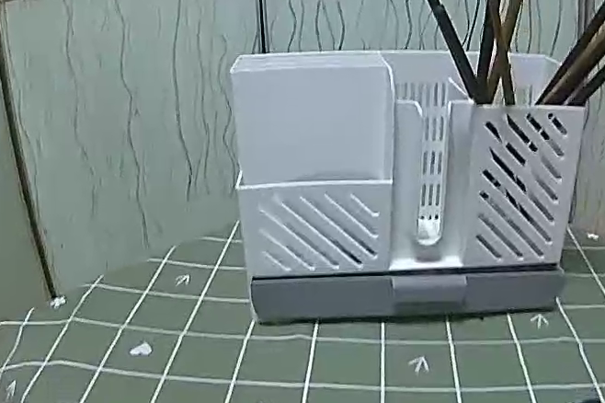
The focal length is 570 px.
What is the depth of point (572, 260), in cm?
49.2
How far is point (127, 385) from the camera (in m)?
0.357
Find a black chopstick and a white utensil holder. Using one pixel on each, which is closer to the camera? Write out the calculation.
Black chopstick: pixel (602, 74), depth ~ 32.7 cm
White utensil holder: pixel (470, 187), depth ~ 37.4 cm
Compare the depths: 32.7 < 37.4
Closer to the camera: black chopstick
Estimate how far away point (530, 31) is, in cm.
70.2
